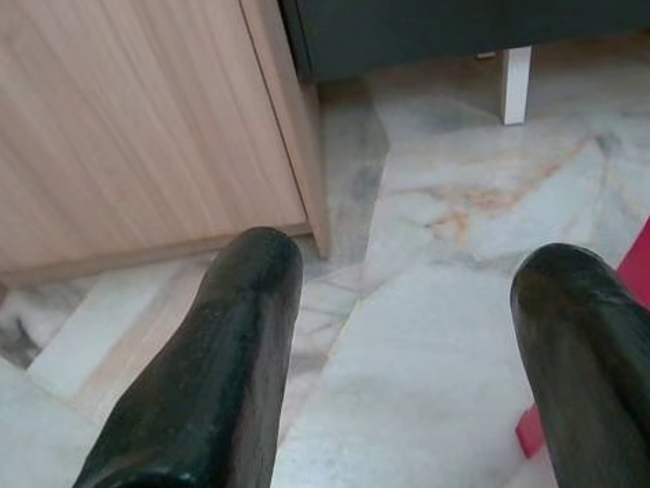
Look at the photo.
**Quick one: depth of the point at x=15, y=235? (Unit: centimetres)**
~82.9 centimeters

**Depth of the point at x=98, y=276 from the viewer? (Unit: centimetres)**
~96.4 centimeters

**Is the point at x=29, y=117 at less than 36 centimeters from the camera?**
no

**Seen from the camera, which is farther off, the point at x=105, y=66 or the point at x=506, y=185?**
the point at x=506, y=185

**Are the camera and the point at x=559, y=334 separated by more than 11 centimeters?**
no

